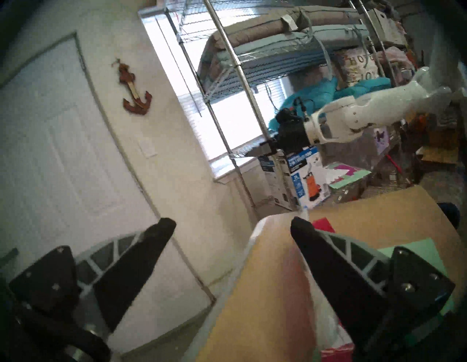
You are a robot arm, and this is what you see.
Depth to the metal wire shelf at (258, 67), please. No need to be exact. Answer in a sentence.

From the look of it, the metal wire shelf at (258, 67) is 0.83 meters from the camera.

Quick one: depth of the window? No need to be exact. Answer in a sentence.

The camera is separated from the window by 1.23 meters.

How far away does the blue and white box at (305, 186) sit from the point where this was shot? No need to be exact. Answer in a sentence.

The blue and white box at (305, 186) lies at roughly 0.83 meters from the camera.

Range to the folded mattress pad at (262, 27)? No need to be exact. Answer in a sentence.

The depth of the folded mattress pad at (262, 27) is 0.68 meters.

